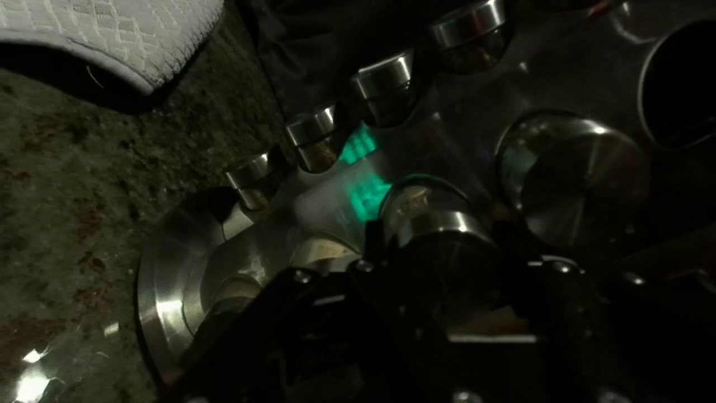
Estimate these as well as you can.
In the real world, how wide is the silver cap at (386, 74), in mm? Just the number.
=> 17
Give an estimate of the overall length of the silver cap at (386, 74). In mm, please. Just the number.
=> 37
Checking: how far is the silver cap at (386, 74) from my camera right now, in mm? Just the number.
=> 241
